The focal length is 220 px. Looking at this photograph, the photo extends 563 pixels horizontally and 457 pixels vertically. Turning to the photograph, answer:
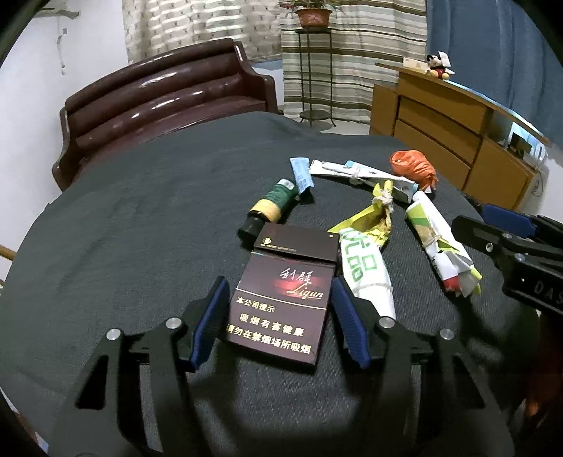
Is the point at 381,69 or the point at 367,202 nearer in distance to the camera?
the point at 367,202

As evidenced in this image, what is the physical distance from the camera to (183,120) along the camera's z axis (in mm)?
1348

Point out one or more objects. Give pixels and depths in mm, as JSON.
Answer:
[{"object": "green-yellow tube", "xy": [267, 207], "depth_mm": 173}, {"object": "white-green wrapper", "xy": [366, 271], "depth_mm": 122}, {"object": "yellow wrapper", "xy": [369, 221], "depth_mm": 170}, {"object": "dark cloth-covered table", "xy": [123, 246], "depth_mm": 179}, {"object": "orange bag", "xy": [413, 167], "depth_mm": 192}, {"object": "dark red cigarette pack", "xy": [282, 302], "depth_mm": 117}]

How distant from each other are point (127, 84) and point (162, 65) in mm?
350

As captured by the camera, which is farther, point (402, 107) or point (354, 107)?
point (354, 107)

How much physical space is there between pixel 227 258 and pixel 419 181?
20.4 cm

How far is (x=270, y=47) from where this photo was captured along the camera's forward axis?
5.109 feet

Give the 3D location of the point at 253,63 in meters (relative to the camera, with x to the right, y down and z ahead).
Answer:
(-0.281, -1.618, 1.674)

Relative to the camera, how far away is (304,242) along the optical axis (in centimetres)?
14.4

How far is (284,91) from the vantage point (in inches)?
73.53

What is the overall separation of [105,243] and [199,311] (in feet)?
0.635

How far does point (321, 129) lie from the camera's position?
5.670ft

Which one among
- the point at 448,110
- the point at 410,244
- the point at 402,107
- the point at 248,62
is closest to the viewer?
the point at 410,244

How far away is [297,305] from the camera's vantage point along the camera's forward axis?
11.5cm

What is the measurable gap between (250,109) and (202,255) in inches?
63.06

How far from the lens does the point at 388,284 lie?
11.5cm

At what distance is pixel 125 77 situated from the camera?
1136 mm

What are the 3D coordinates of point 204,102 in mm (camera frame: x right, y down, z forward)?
(-676, -1091, 1566)
